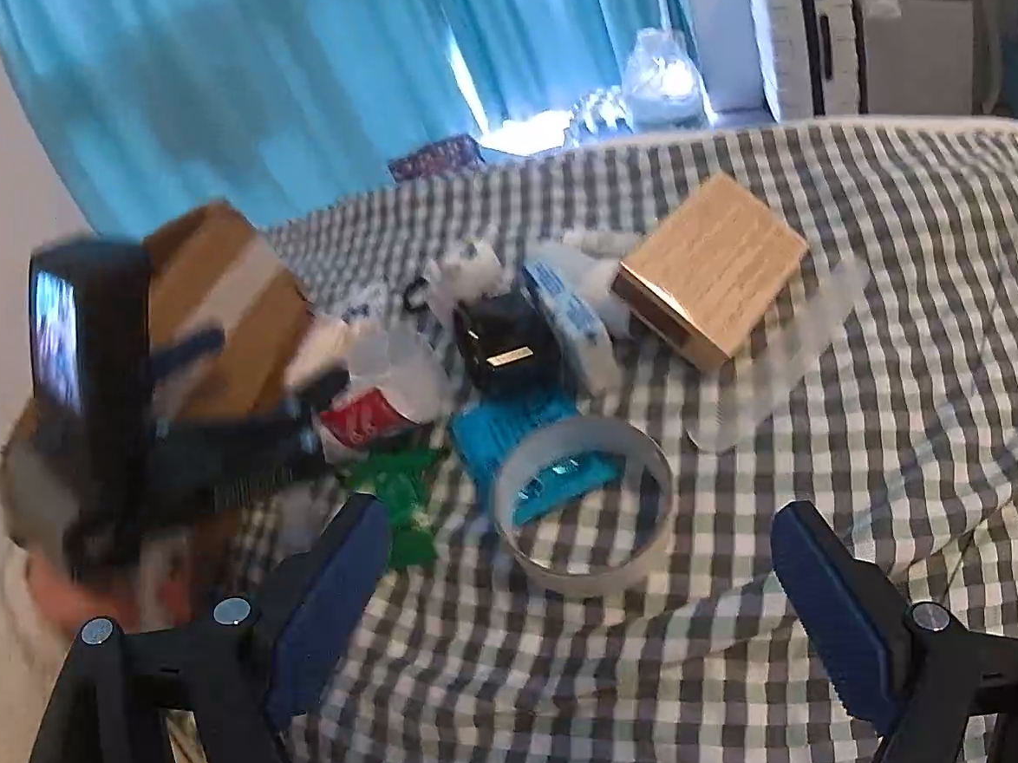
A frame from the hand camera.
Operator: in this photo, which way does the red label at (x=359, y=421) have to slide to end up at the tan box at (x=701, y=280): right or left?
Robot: right
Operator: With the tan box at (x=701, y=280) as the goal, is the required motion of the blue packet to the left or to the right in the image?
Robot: right
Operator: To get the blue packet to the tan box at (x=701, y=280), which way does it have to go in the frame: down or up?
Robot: up
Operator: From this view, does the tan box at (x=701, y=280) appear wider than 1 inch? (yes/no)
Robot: yes
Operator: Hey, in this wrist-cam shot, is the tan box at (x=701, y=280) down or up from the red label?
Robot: up
